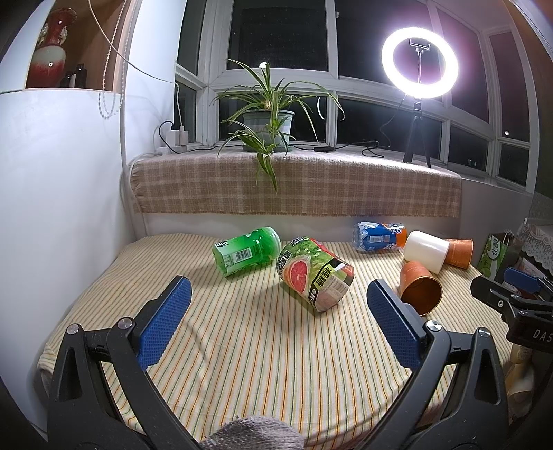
For this image, determine the depth of the green cup at (247, 250). Use inches.
Answer: About 14.5 inches
When you look at this picture and think about how far things are from the camera, which would you say is nearer, the surface at (128, 249) or the grapefruit-label cup at (314, 273)?
Answer: The grapefruit-label cup at (314, 273)
i need the depth for the surface at (233, 177)
Use inches.
Answer: About 18.3 inches
Quick sanity check: the surface at (251, 346) more than 20 inches out from the camera? True or false?
Answer: False
I need to know if the surface at (222, 91) is closer than 20 inches to the camera. True or false?
Answer: False
